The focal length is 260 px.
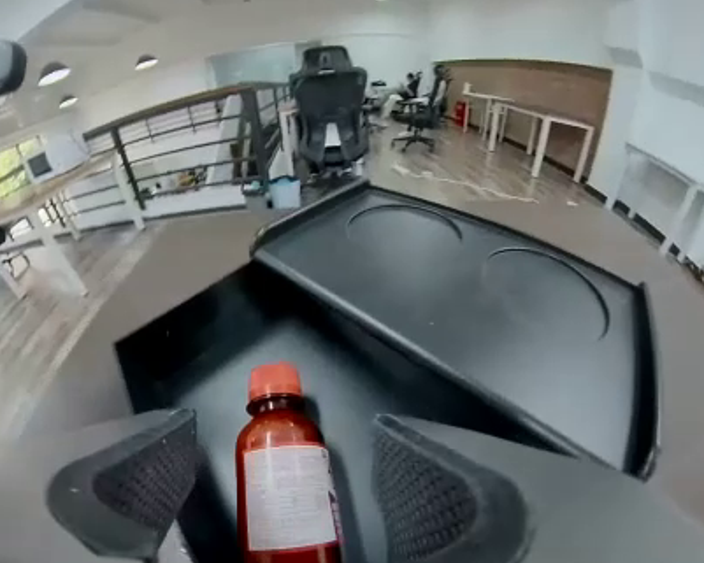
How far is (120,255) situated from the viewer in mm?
1895

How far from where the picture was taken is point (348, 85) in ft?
6.008

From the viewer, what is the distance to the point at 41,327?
116.3 cm

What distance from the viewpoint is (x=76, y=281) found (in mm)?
1351

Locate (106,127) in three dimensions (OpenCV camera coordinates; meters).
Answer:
(-2.277, -1.581, 1.675)

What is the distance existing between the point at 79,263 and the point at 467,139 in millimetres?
6155

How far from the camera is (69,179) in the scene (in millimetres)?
1148

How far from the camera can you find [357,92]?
188.8 cm

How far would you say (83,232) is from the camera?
2.341 metres

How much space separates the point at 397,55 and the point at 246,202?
683.6 centimetres

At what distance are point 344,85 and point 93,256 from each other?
2.856 m

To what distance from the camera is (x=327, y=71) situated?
169.0 cm

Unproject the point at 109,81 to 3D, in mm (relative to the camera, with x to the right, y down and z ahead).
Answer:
(-6944, -6445, 4865)

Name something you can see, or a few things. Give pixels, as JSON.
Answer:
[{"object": "box", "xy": [455, 300]}]

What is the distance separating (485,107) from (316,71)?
190.23 inches
